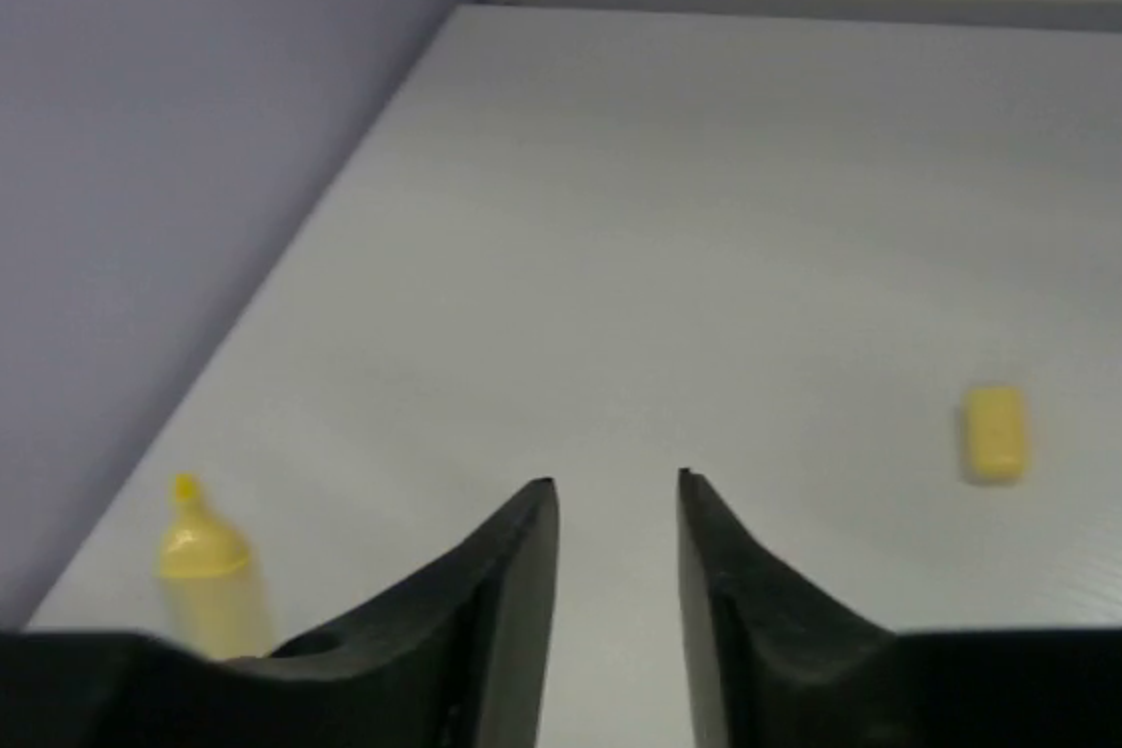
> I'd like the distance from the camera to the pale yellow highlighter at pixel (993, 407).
35.7 cm
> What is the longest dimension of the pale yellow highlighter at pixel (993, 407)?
4.5 cm
